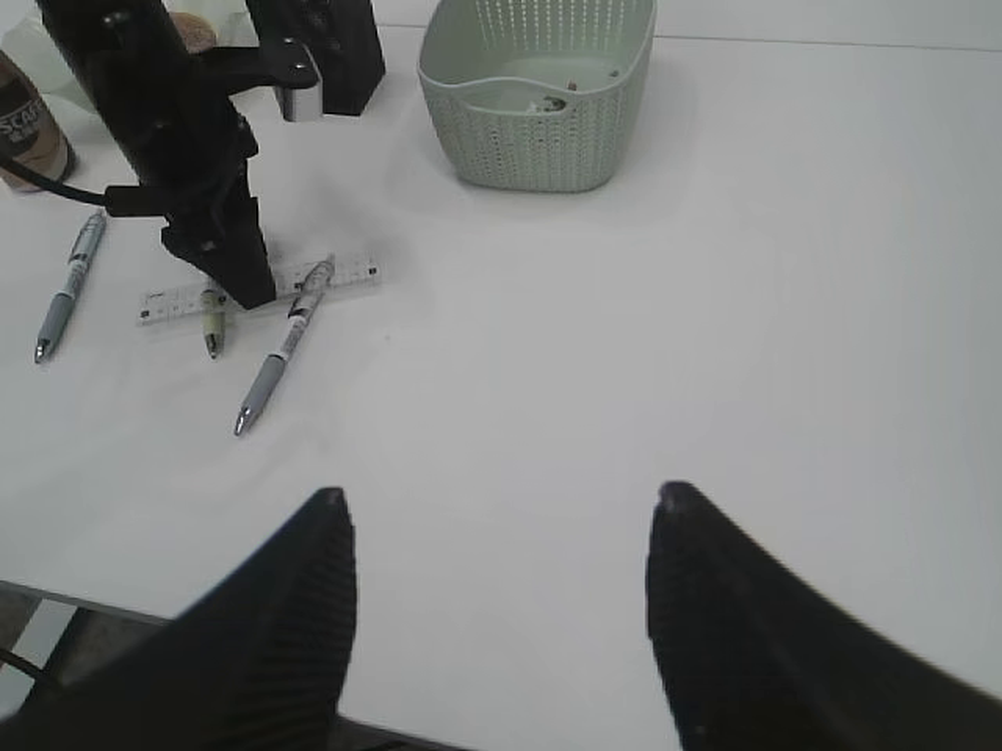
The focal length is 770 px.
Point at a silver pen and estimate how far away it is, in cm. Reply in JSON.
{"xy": [315, 285], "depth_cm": 51.6}
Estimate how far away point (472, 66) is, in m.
0.633
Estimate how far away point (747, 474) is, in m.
0.409
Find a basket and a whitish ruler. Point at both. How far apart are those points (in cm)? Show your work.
Basket: pixel (526, 133), depth: about 51.6 cm
Whitish ruler: pixel (356, 269), depth: about 52.4 cm
Offset across the image: about 14.7 cm
Depth offset = 52.4 - 51.6 = 0.8 cm
Distance = sqrt(offset across the image^2 + depth offset^2) = sqrt(14.7^2 + 0.8^2) = 14.7 cm
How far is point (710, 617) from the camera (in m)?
0.091
